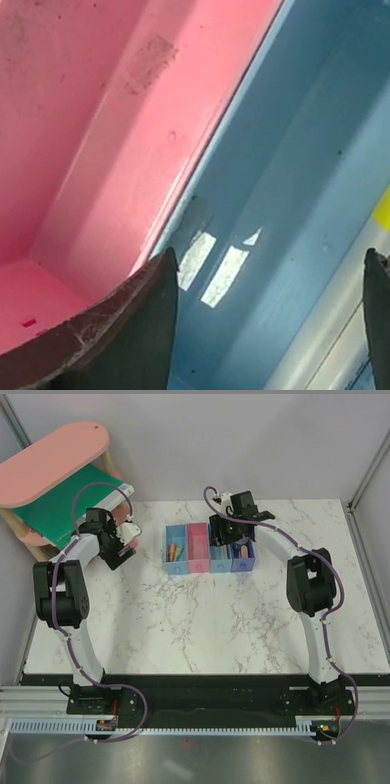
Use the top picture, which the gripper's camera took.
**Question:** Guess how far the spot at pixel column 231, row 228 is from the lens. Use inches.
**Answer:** The range from the camera to the spot at pixel column 231, row 228 is 8.3 in.

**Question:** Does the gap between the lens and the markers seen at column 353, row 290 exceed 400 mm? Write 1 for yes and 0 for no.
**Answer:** 0

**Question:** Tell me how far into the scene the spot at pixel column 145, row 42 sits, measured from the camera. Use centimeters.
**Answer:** The spot at pixel column 145, row 42 appears at a camera distance of 22.1 cm.

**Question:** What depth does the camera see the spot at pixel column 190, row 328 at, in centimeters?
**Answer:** The spot at pixel column 190, row 328 is at a depth of 22.5 cm.

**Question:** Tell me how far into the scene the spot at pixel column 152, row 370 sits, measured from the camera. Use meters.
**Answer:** Measured from the camera, the spot at pixel column 152, row 370 is 0.119 m away.

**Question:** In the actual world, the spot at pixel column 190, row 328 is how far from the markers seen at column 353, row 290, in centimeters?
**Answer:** From the spot at pixel column 190, row 328 to the markers seen at column 353, row 290 it is 6.9 cm.

